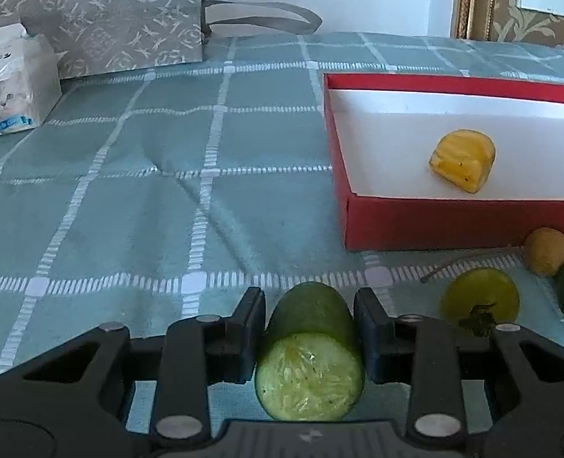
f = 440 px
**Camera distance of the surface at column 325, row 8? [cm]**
73 cm

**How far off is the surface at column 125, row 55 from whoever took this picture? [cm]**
44 cm

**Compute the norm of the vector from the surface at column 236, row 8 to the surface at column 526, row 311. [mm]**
577 mm

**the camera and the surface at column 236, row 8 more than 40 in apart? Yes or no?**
No

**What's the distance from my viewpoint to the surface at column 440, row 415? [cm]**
6 cm

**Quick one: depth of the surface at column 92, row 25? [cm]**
43 cm

